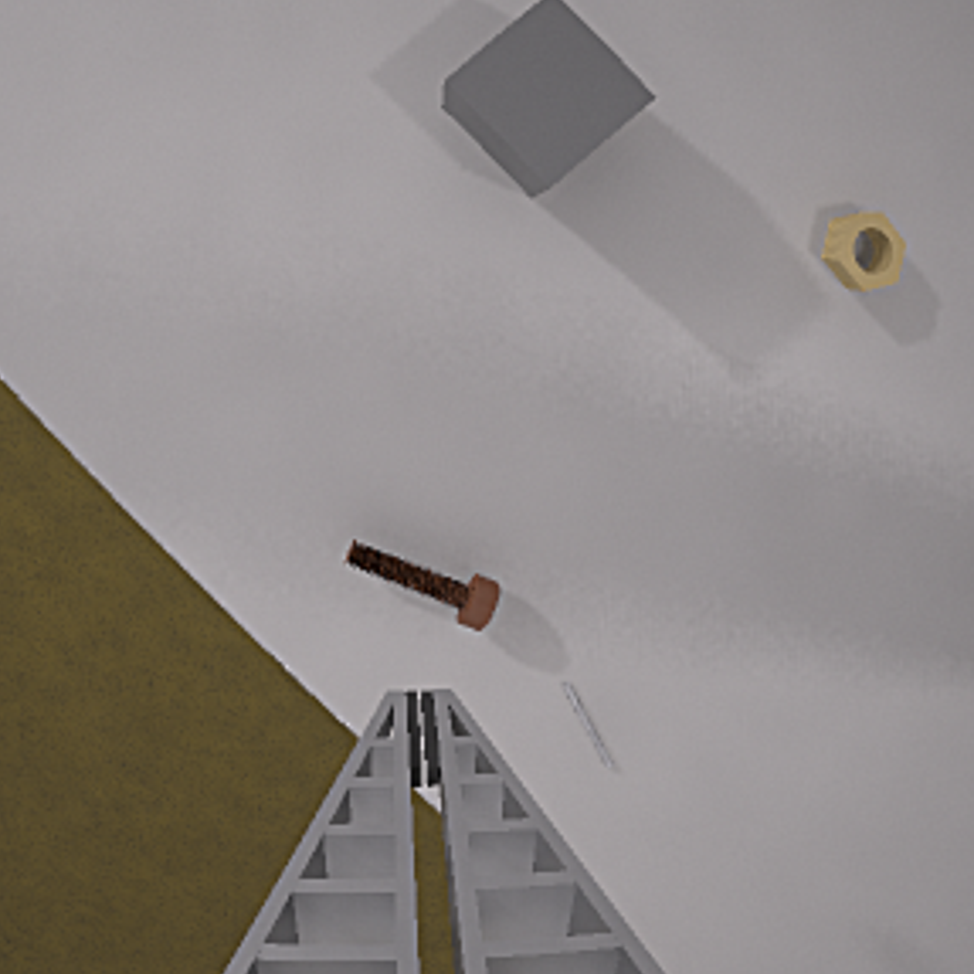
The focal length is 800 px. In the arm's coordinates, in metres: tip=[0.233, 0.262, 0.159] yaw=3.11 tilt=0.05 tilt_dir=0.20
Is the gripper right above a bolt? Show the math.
Bolt: pixel (432, 582)
Going straight down, the gripper lands at: (424, 517)
Error right in the picture ≈ 0.003 m
Error up in the picture ≈ -0.020 m
Picture right, in the arm's axes = (cos(yaw), sin(yaw)) = (cos(3.11), sin(3.11)) = (-1.000, 0.032)
Picture up, in the arm's axes = (-sin(yaw), cos(yaw)) = (-0.032, -1.000)
Move = error right * picture right + error up * picture up = 0.003 * (-1.000, 0.032) + (-0.020) * (-0.032, -1.000) = (-0.002, 0.020) m
Goal = tip + move = (0.233, 0.262) + (-0.002, 0.020) = (0.231, 0.282) m
Length of the move = sqrt((-0.002)^2 + 0.020^2) = 0.02010 m
Lined up (within 0.02 m)? 0.02010 >= 0.02, so no
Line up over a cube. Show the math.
Cube: pixel (544, 96)
Going straight down, the gripper lands at: (424, 517)
Error right in the picture ≈ 0.036 m
Error up in the picture ≈ 0.136 m
Picture right, in the arm's axes = (cos(yaw), sin(yaw)) = (cos(3.11), sin(3.11)) = (-1.000, 0.032)
Picture up, in the arm's axes = (-sin(yaw), cos(yaw)) = (-0.032, -1.000)
Move = error right * picture right + error up * picture up = 0.036 * (-1.000, 0.032) + 0.136 * (-0.032, -1.000) = (-0.040, -0.135) m
Goal = tip + move = (0.233, 0.262) + (-0.040, -0.135) = (0.193, 0.127) m
Length of the move = sqrt((-0.040)^2 + (-0.135)^2) = 0.141 m
Lined up already (within 0.02 m)? 0.141 >= 0.02, so no
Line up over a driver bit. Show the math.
Driver bit: pixel (588, 724)
Going straight down, the gripper lands at: (424, 517)
Error right in the picture ≈ 0.066 m
Error up in the picture ≈ -0.086 m
Picture right, in the arm's axes = (cos(yaw), sin(yaw)) = (cos(3.11), sin(3.11)) = (-1.000, 0.032)
Picture up, in the arm's axes = (-sin(yaw), cos(yaw)) = (-0.032, -1.000)
Move = error right * picture right + error up * picture up = 0.066 * (-1.000, 0.032) + (-0.086) * (-0.032, -1.000) = (-0.063, 0.088) m
Goal = tip + move = (0.233, 0.262) + (-0.063, 0.088) = (0.170, 0.350) m
Length of the move = sqrt((-0.063)^2 + 0.088^2) = 0.108 m
Lined up already (within 0.02 m)? 0.108 >= 0.02, so no
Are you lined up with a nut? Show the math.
Nut: pixel (880, 249)
Going straight down, the gripper lands at: (424, 517)
Error right in the picture ≈ 0.164 m
Error up in the picture ≈ 0.103 m
Picture right, in the arm's axes = (cos(yaw), sin(yaw)) = (cos(3.11), sin(3.11)) = (-1.000, 0.032)
Picture up, in the arm's axes = (-sin(yaw), cos(yaw)) = (-0.032, -1.000)
Move = error right * picture right + error up * picture up = 0.164 * (-1.000, 0.032) + 0.103 * (-0.032, -1.000) = (-0.167, -0.098) m
Goal = tip + move = (0.233, 0.262) + (-0.167, -0.098) = (0.066, 0.164) m
Length of the move = sqrt((-0.167)^2 + (-0.098)^2) = 0.194 m
Lined up (within 0.02 m)? 0.194 >= 0.02, so no
